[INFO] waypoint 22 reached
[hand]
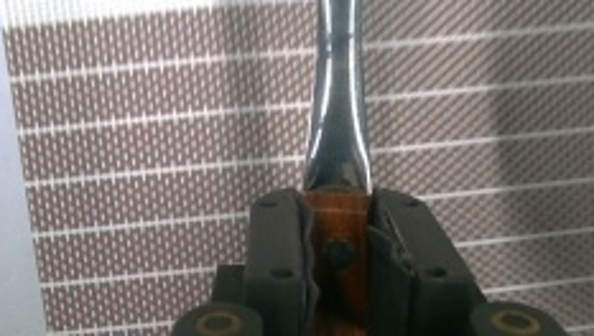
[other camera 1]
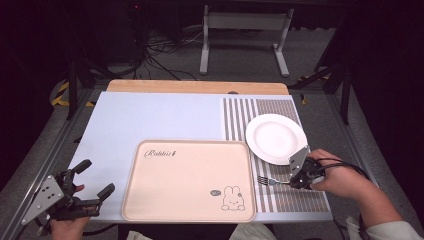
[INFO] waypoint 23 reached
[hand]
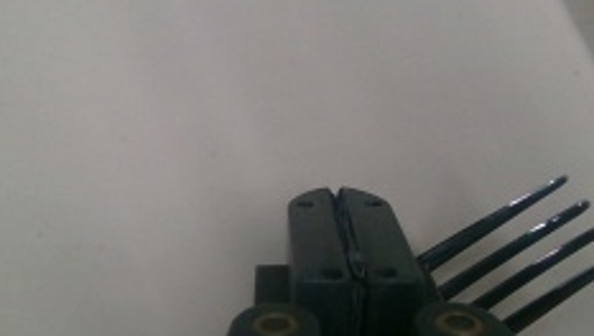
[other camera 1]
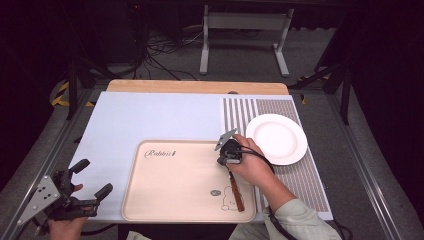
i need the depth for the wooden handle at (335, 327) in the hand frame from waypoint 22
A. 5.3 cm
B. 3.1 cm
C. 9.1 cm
C.

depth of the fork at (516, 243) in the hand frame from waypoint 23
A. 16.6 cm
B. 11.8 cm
B.

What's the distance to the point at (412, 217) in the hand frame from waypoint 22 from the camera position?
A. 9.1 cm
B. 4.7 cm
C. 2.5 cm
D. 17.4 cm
A.

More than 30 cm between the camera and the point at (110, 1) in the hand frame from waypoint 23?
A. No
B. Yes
A.

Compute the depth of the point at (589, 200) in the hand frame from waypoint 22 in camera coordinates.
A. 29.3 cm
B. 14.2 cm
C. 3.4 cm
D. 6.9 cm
B.

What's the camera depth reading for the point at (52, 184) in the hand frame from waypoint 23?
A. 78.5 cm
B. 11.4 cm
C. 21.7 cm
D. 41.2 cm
B.

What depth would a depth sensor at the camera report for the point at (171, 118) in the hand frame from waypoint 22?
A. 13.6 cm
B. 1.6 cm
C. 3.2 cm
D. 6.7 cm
A.

